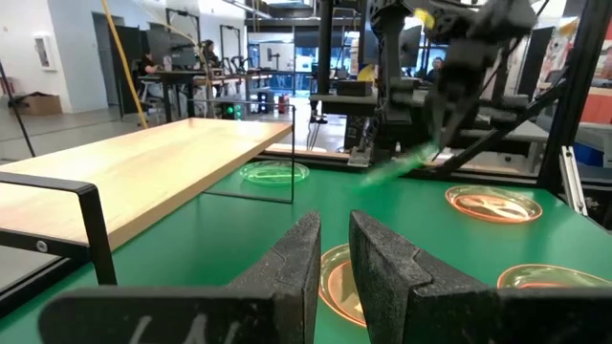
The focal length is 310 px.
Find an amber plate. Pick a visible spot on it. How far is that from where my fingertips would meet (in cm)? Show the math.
Where the fingertips would meet: at (337, 228), depth ≈ 11.0 cm
Amber plate: at (528, 275), depth ≈ 38.6 cm
Forward = object depth − fingertip depth = 38.6 − 11.0 = 27.6 cm
Right of the fingertips ≈ 26.7 cm
Down from the fingertips ≈ 10.8 cm
Straight-line distance = √(forward² + right² + down²) = √(27.6² + 26.7² + 10.8²) = 39.9 cm
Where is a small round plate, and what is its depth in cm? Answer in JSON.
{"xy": [491, 204], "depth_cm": 59.7}
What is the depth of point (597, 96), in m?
2.136
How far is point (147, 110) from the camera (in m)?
4.648
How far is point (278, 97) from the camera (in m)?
4.514
